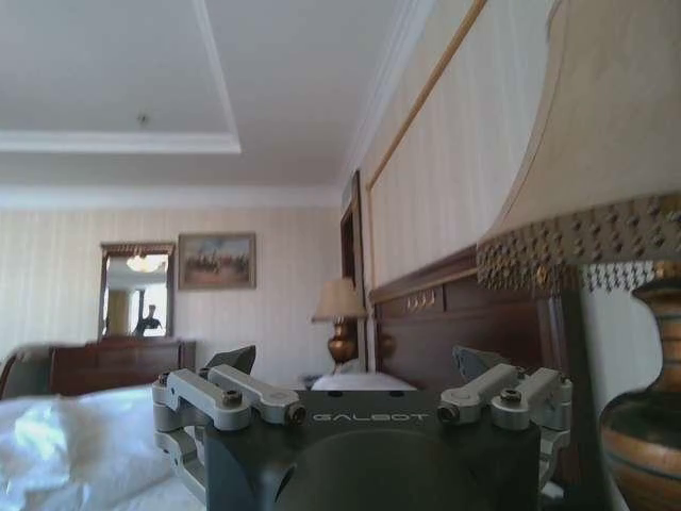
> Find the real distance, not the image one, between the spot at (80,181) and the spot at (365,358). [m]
3.21 m.
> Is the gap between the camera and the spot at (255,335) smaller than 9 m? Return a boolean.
True
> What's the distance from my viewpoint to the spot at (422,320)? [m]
1.77 m.
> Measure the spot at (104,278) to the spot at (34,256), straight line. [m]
0.73 m.
